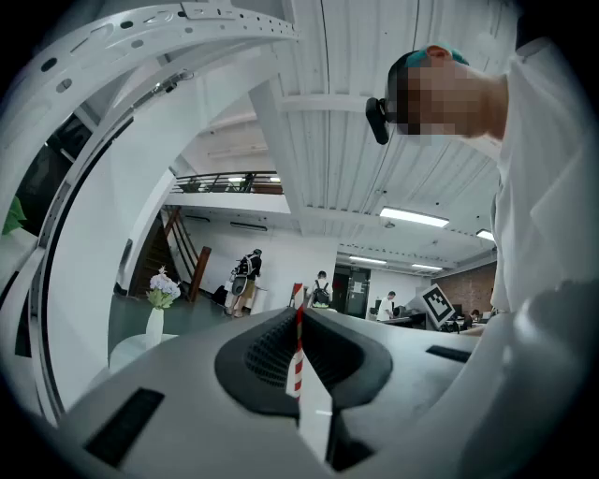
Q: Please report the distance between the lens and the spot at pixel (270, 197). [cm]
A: 307.0
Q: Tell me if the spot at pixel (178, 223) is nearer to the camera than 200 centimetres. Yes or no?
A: No.
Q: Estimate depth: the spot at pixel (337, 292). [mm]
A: 5592
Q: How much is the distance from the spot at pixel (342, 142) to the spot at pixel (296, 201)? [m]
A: 1.235
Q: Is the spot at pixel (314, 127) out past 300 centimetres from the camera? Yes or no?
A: No.
